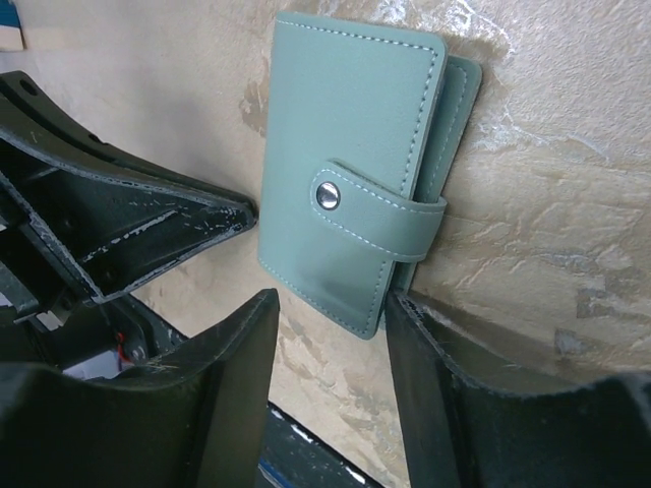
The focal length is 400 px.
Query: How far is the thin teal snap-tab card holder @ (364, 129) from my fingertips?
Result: 6.2 centimetres.
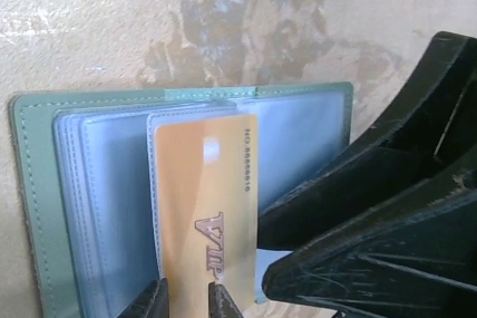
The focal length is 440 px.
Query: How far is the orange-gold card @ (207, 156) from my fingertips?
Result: 4.9 centimetres.
